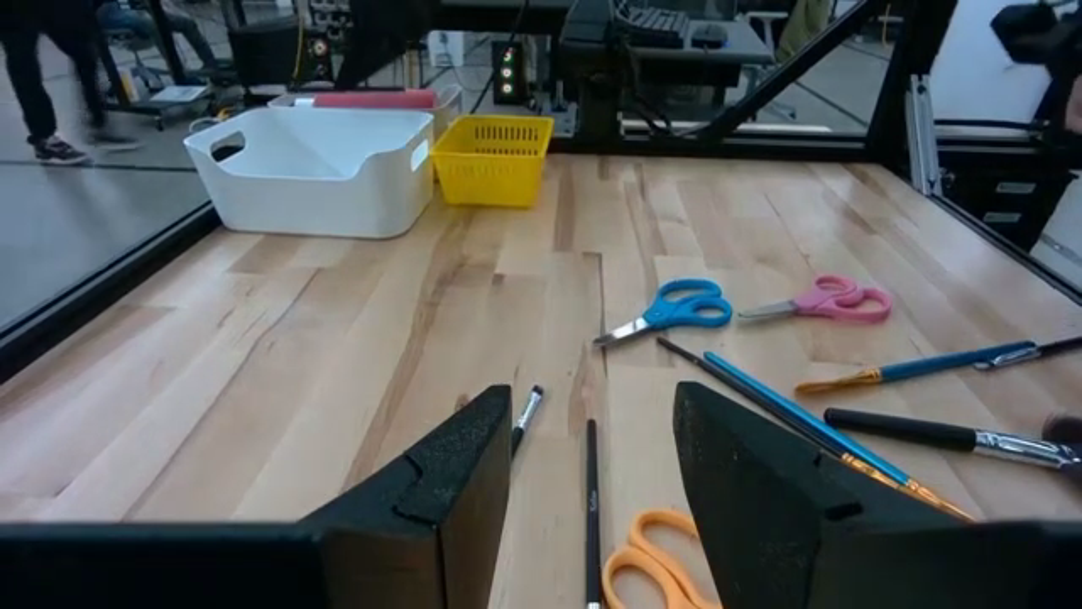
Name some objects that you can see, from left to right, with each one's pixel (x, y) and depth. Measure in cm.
1. white plastic bin: [315, 171], 60.3 cm
2. white plastic bin: [448, 102], 61.0 cm
3. yellow plastic basket: [494, 161], 53.4 cm
4. black paintbrush: [594, 564], 23.2 cm
5. orange scissors: [672, 574], 22.6 cm
6. blue scissors: [705, 307], 40.5 cm
7. computer mouse: [712, 36], 111.9 cm
8. pink scissors: [834, 296], 41.1 cm
9. blue paintbrush: [893, 373], 33.8 cm
10. black paintbrush: [1052, 349], 36.5 cm
11. black paintbrush: [1052, 454], 28.0 cm

